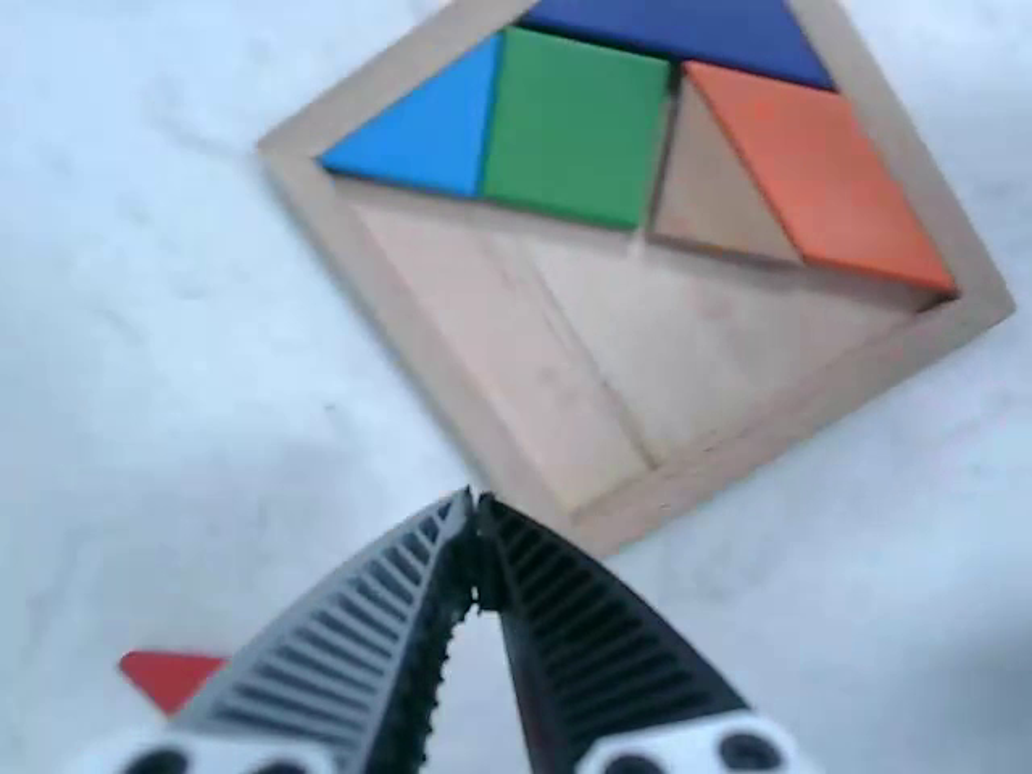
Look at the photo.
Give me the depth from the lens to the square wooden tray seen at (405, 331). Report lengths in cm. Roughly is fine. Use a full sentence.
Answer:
Relative to the camera, the square wooden tray seen at (405, 331) sits at a depth of 16 cm.
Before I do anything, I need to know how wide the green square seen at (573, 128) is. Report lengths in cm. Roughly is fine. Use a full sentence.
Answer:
The green square seen at (573, 128) is roughly 4 cm across.
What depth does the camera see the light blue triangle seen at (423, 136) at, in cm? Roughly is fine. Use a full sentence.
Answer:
The range from the camera to the light blue triangle seen at (423, 136) is 16 cm.
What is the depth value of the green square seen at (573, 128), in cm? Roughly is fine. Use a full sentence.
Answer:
The green square seen at (573, 128) is at a depth of 16 cm.
